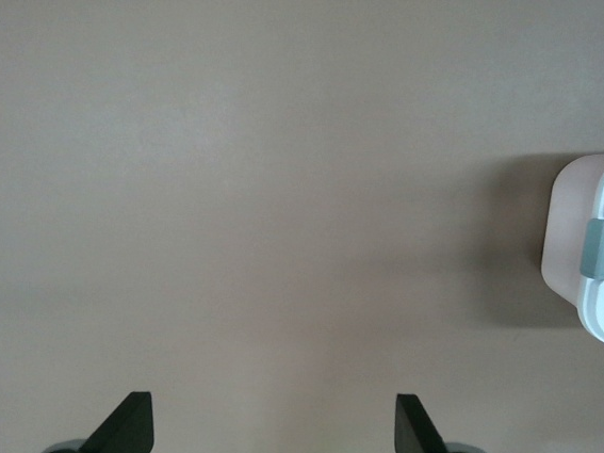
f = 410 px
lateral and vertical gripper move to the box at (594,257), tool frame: Right 32.6 cm, then up 4.1 cm.
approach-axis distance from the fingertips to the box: 27.9 cm.
